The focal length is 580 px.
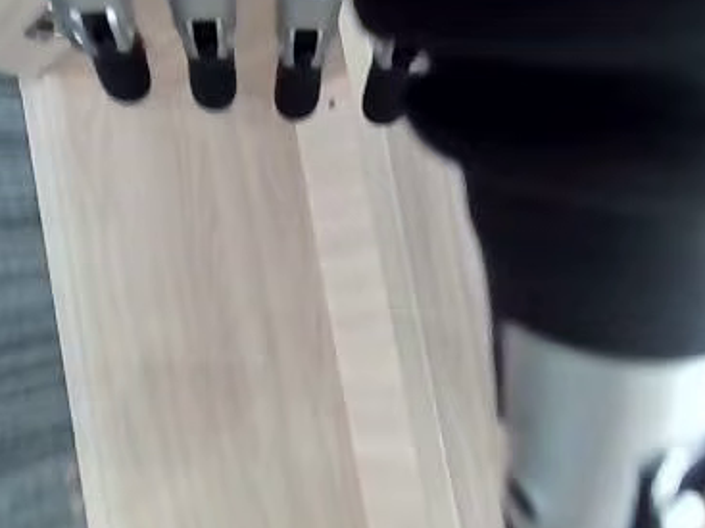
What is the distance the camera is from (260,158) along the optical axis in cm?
73.4

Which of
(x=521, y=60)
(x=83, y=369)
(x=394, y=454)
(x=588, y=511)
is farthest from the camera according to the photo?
(x=394, y=454)

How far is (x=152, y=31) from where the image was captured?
47.6 centimetres

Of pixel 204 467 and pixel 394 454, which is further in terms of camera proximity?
pixel 394 454

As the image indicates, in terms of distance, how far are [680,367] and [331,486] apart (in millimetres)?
757

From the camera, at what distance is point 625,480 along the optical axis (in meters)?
0.08

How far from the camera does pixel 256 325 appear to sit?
2.310ft

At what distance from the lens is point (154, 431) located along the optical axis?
1.940 ft

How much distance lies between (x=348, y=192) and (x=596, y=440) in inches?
26.34

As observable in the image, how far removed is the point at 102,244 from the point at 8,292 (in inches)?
4.24

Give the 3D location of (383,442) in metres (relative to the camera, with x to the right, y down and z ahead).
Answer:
(0.034, 0.221, 0.757)

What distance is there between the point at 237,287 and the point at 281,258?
0.08 metres

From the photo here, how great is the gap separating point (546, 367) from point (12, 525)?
2.103ft

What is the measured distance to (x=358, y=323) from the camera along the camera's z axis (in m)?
0.75

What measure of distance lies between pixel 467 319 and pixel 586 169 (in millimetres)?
288

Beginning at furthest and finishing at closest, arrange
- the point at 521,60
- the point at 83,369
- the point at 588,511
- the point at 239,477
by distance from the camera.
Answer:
1. the point at 239,477
2. the point at 83,369
3. the point at 588,511
4. the point at 521,60

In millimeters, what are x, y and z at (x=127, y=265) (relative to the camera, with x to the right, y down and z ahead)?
(-236, 2, 586)

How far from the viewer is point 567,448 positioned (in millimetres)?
72

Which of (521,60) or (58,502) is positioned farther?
(58,502)

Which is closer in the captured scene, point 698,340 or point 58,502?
point 698,340

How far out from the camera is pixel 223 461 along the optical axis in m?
0.65

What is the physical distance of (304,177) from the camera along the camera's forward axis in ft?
2.54

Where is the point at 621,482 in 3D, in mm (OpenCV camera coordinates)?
(32, 26, 76)
